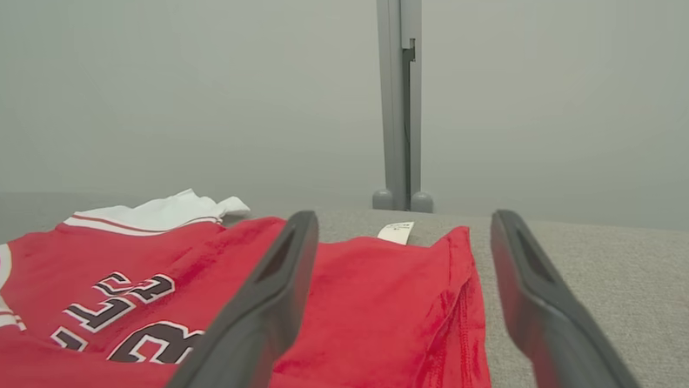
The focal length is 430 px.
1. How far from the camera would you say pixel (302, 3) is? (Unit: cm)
Pixel (302, 3) sits about 67.3 cm away.
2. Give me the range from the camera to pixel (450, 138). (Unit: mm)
Maybe 688 mm.
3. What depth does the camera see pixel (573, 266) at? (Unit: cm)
I'd say 32.0 cm.
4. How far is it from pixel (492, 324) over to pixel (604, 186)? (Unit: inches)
~19.7 in
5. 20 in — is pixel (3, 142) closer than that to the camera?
no
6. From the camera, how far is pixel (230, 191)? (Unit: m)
The camera is 0.863 m from pixel (230, 191).
